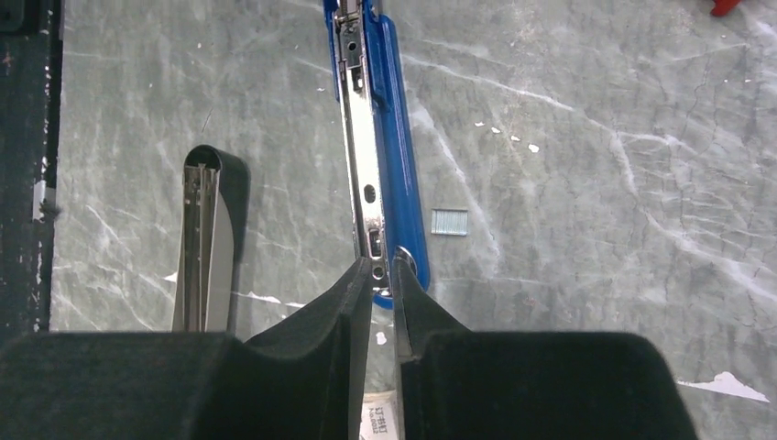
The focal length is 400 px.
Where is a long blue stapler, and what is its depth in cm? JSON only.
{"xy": [363, 32], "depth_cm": 18.9}
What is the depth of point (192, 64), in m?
0.248
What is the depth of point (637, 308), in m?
0.184
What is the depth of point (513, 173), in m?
0.197
